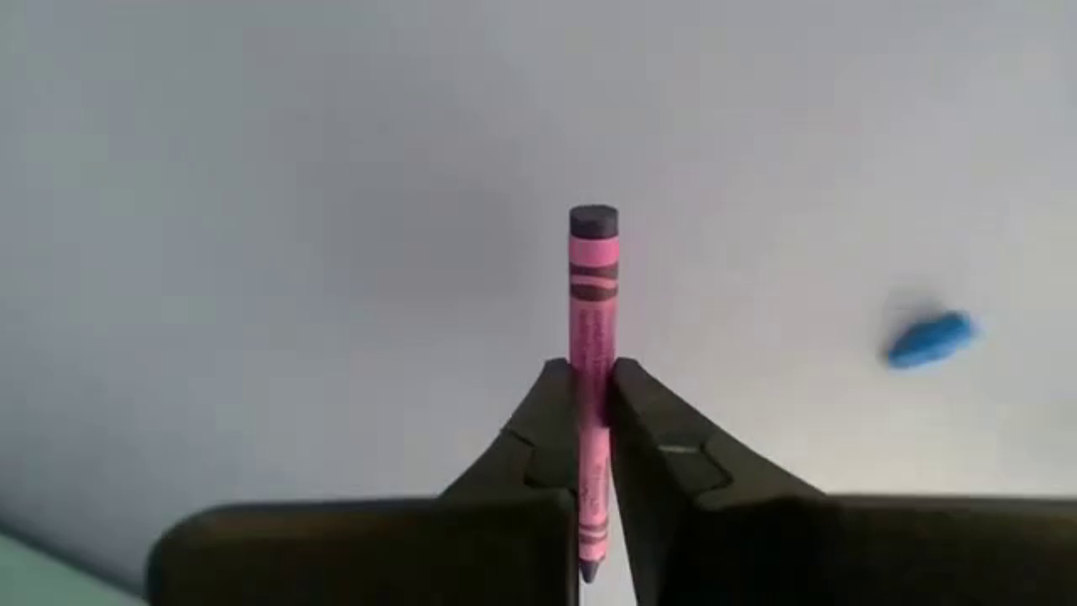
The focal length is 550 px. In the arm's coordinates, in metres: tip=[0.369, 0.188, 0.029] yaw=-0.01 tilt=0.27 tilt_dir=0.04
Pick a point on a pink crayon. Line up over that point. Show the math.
Pink crayon: pixel (591, 320)
Where the gripper would land: (544, 329)
Gap right in the picture ≈ -0.003 m
Gap up in the picture ≈ 0.019 m
Picture right, in the arm's axes = (cos(yaw), sin(yaw)) = (cos(-0.01), sin(-0.01)) = (1.000, -0.010)
Picture up, in the arm's axes = (-sin(yaw), cos(yaw)) = (0.010, 1.000)
Move = gap right · picture right + gap up · picture up = -0.003 · (1.000, -0.010) + 0.019 · (0.010, 1.000) = (-0.003, 0.019) m
Target = tip + move = (0.369, 0.188) + (-0.003, 0.019) = (0.366, 0.207) m
Length of the move = √((-0.003)² + 0.019²) = 0.019 m
Lined up before the move (within 0.02 m)? 0.019 < 0.02, so yes
